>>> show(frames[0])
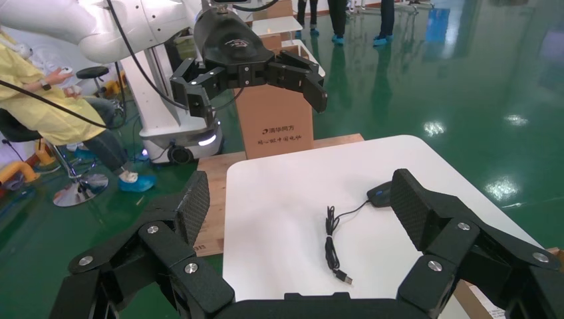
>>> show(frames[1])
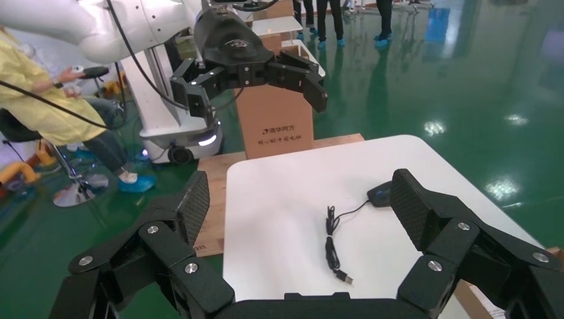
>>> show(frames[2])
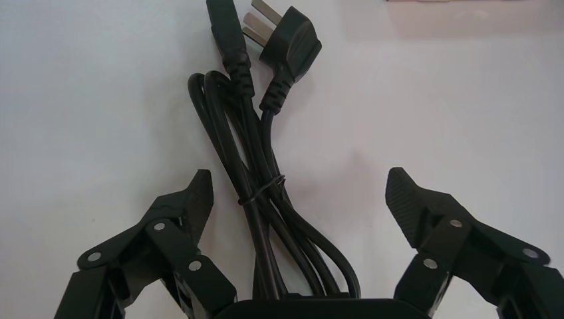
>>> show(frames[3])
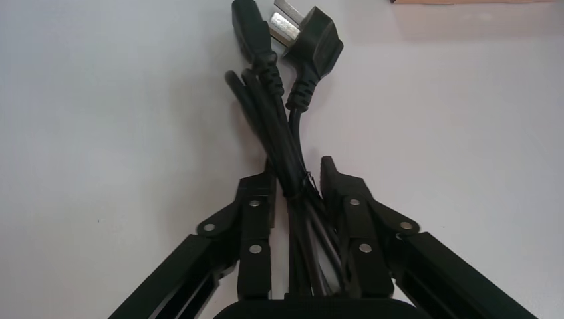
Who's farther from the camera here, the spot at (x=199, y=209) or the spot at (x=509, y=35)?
spot at (x=509, y=35)

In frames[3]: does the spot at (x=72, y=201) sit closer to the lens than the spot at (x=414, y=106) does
yes

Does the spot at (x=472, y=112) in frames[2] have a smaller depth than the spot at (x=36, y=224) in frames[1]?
yes

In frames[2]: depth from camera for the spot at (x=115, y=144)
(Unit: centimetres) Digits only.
14

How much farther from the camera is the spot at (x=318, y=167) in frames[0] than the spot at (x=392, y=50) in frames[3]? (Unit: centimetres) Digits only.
56

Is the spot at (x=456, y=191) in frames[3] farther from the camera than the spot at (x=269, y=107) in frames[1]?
no

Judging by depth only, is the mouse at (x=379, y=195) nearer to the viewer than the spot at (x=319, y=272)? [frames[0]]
no

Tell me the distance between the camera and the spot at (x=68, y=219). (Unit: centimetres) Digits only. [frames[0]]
195

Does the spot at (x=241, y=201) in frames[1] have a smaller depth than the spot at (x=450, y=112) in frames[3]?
no

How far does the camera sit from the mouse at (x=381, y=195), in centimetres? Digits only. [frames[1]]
64

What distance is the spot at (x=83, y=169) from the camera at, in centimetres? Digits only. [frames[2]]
14

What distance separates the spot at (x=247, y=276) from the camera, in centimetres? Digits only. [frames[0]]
50

